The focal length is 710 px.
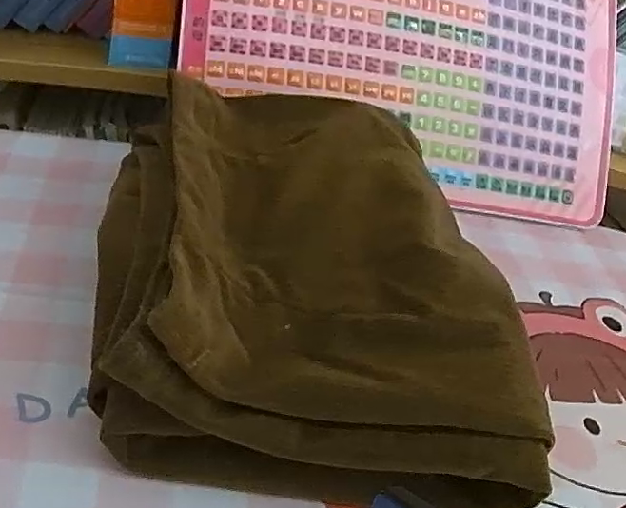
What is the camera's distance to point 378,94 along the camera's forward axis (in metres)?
0.440

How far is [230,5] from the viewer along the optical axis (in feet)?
1.340

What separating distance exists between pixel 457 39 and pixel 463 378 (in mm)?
277

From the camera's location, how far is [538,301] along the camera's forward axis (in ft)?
1.317

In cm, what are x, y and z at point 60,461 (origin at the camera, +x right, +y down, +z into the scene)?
(-8.8, 7.3, 23.1)

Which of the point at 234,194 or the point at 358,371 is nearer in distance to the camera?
the point at 358,371

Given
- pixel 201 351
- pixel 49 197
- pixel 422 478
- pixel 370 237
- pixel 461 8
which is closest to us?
pixel 201 351

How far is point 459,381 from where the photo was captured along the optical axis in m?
0.246

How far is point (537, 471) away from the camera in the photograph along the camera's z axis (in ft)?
0.784

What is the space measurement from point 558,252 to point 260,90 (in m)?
0.221

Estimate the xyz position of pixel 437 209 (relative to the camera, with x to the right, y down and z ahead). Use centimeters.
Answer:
(5.8, -2.1, 32.8)

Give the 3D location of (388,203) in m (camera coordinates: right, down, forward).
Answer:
(0.034, -0.023, 0.317)

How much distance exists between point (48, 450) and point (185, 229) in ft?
0.309

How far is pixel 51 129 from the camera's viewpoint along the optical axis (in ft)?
1.525

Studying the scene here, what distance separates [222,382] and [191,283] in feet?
0.116

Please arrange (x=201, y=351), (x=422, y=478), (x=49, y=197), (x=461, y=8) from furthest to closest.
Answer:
(x=461, y=8) → (x=49, y=197) → (x=422, y=478) → (x=201, y=351)

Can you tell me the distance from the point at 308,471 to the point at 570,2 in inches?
15.32

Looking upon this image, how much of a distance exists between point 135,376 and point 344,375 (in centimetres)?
7.1

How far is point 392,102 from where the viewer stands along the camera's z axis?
1.454 feet

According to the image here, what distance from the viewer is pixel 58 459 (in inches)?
9.14

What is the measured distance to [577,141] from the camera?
1.588 ft

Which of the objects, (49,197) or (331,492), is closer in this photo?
(331,492)

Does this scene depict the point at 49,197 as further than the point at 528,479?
Yes
